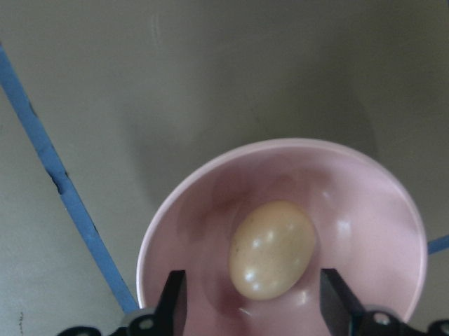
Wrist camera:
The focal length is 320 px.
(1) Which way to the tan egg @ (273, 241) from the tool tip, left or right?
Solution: right
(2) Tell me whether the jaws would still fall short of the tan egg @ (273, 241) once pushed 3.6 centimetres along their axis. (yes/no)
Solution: no
